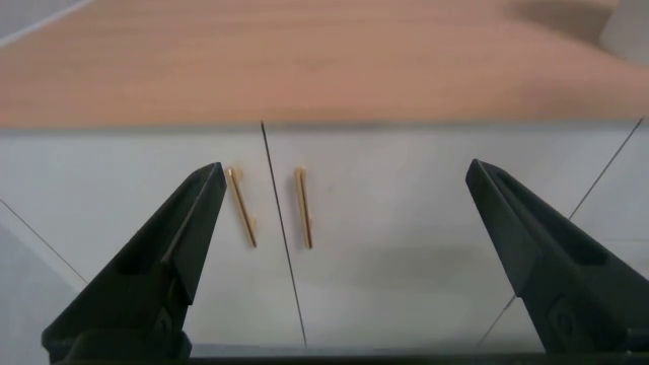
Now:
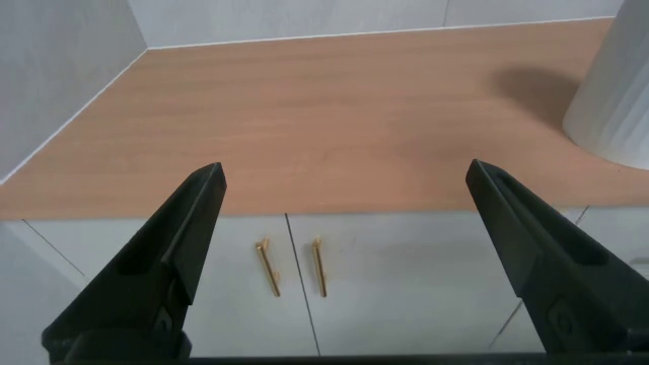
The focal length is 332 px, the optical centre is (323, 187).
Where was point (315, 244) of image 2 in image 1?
[299, 173]
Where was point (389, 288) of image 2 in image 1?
[386, 243]
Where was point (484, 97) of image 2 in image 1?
[502, 21]
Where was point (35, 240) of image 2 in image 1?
out of view
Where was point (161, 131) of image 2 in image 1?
[122, 45]
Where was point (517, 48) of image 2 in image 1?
out of view
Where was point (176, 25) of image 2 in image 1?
out of view
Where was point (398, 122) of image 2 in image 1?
[402, 38]
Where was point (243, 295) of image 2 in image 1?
[216, 250]
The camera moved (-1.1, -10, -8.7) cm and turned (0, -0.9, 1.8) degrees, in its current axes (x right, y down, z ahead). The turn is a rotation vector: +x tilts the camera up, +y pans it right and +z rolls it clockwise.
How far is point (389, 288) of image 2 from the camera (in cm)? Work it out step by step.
Match in image 1: (386, 243)
Lens distortion: small
Without the rotation = (386, 243) rotated by (0, 0.9, -1.8) degrees = (393, 241)
Parallax in y = 241 − 288 = -47 px
Pixels from centre = 241 − 187 = 54 px
Depth = (focal length × move down − pixels from centre × move ahead) / parallax = (332 × (-10) − 54 × (-8.7)) / (-47) = (-3320 − (-469.8)) / (-47) = -2850.2 / (-47) = 60.6 cm
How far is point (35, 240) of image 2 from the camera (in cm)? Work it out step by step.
Match in image 1: out of view, so can't triangulate
Depth by eye ≈ 52.4 cm
